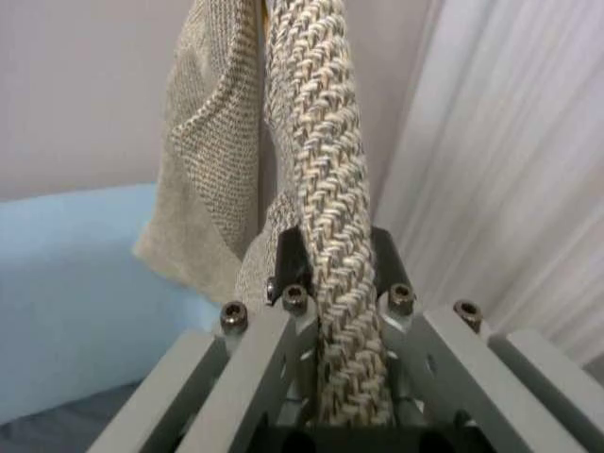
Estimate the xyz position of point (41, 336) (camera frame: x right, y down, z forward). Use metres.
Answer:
(-0.523, 0.167, 0.616)

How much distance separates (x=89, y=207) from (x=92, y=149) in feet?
0.288

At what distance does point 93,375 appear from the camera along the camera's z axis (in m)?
0.710

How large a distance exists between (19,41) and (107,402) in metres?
0.601

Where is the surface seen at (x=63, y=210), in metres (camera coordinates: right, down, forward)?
(-0.460, -0.023, 0.594)

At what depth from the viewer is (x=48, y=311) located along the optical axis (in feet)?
1.956

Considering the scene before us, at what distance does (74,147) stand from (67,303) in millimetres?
230

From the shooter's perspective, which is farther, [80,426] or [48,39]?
[80,426]

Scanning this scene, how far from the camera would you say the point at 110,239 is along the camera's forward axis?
58.5 centimetres

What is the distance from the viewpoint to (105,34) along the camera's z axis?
512mm

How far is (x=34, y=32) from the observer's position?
18.95 inches

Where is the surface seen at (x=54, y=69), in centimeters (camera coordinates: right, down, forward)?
(-41.5, -20.0, 51.6)

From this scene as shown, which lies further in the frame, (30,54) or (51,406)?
(51,406)

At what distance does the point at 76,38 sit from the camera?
0.503 m

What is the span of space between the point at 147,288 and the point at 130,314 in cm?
6.5

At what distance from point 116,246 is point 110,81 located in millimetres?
229

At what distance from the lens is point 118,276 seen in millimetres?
601

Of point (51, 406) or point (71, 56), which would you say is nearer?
point (71, 56)

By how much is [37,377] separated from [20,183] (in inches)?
12.60

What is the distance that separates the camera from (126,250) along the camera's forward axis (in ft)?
1.920

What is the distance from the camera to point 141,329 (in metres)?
0.672
